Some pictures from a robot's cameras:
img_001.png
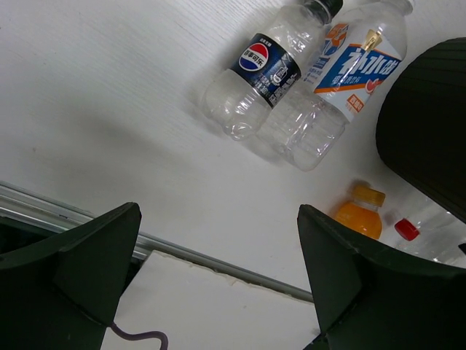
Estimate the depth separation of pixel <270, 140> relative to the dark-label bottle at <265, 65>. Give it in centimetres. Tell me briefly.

Looks like 5.8cm.

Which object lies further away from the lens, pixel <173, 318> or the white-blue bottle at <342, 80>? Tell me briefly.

Pixel <173, 318> is the farther one.

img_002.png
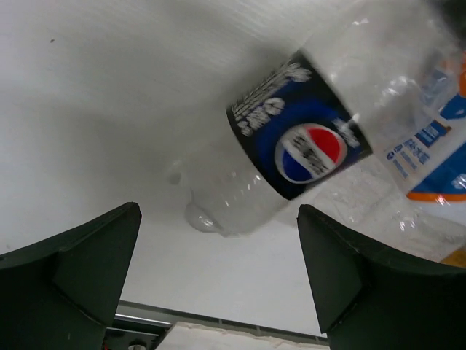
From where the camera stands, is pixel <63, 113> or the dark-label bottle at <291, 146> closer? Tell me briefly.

The dark-label bottle at <291, 146>, by the look of it.

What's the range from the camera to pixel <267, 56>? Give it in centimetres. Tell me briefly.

About 14.4cm.

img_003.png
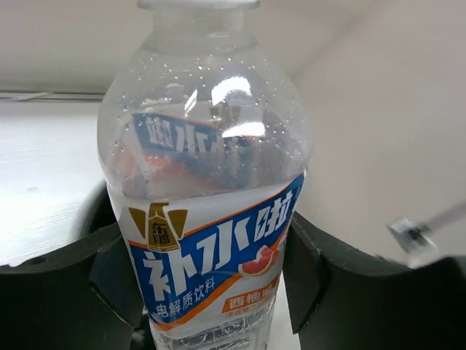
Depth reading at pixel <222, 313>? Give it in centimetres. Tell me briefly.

Close to 10.4cm.

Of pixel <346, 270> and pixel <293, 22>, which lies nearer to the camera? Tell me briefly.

Should be pixel <346, 270>.

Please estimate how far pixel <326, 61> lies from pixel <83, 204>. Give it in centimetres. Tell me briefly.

Roughly 69.5cm in a straight line.

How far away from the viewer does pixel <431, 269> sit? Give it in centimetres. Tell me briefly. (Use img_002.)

Roughly 6.5cm.

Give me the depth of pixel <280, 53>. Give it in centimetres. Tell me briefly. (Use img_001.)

Maybe 24.2cm.

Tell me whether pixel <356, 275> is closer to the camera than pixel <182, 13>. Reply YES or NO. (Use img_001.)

YES.

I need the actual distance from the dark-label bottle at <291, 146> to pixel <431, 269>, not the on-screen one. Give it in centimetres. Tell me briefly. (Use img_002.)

They're about 7.2cm apart.

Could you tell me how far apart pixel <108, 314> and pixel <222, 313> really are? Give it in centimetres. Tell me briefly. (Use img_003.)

It's about 3.9cm.

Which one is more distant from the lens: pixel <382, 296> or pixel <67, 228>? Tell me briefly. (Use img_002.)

Pixel <67, 228>, I'd say.

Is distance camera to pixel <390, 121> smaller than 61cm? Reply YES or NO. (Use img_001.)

YES.

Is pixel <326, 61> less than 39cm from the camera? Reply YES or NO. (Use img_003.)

NO.

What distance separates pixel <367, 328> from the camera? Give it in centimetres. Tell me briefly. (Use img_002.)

Around 7.7cm.

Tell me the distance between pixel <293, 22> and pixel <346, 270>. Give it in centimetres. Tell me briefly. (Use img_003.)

I'd say 65.5cm.

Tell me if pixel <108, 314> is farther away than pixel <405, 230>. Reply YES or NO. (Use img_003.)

NO.

